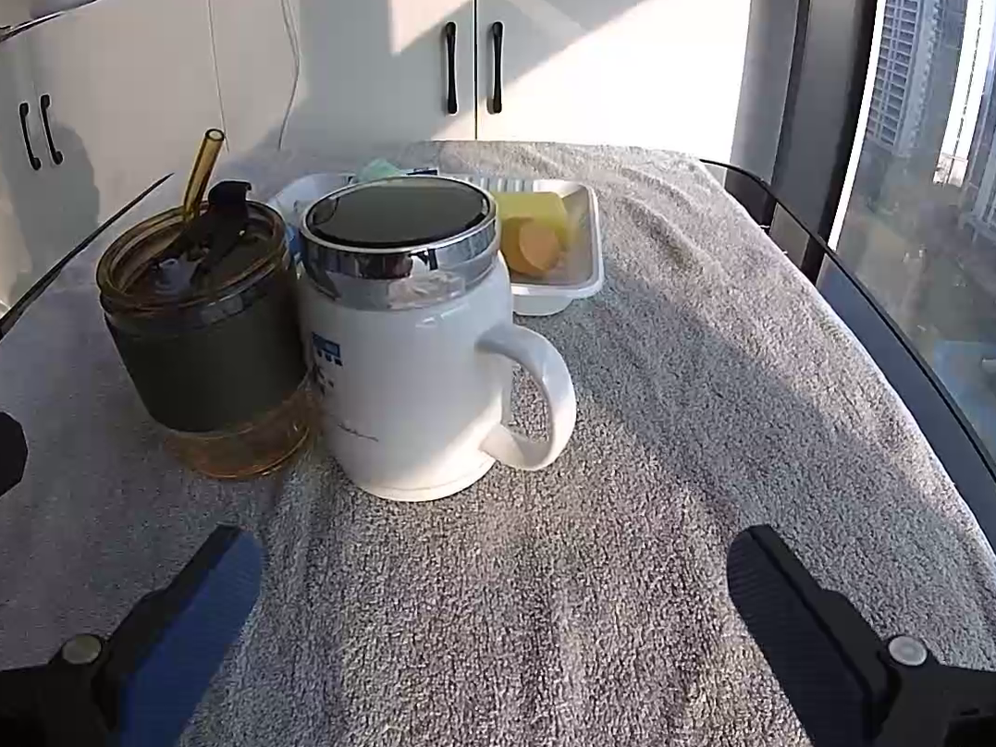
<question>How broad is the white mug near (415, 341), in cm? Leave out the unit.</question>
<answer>8.1</answer>
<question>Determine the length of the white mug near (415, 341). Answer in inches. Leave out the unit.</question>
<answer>5.3</answer>
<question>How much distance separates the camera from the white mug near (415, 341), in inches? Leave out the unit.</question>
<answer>7.7</answer>
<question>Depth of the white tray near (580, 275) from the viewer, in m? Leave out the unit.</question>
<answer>0.364</answer>
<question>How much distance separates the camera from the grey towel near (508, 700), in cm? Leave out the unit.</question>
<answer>17.5</answer>
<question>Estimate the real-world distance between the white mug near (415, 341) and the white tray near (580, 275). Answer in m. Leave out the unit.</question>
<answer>0.195</answer>
